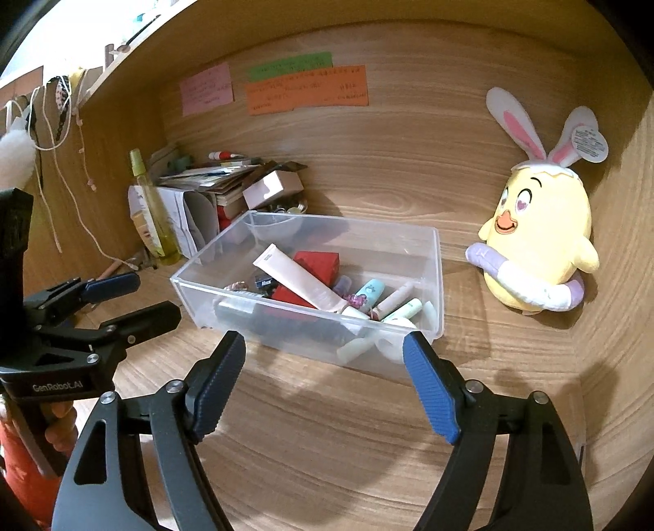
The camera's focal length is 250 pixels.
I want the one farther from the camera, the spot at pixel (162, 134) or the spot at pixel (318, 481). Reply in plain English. That's the spot at pixel (162, 134).
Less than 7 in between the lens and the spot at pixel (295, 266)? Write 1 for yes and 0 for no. 0
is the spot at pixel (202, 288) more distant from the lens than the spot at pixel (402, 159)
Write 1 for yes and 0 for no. 0
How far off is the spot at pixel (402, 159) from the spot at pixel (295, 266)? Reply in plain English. It comes to 8.8 in.
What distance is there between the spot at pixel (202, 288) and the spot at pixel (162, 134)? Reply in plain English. 19.5 in or so.
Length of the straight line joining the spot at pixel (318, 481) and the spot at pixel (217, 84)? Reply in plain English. The distance is about 23.2 in.
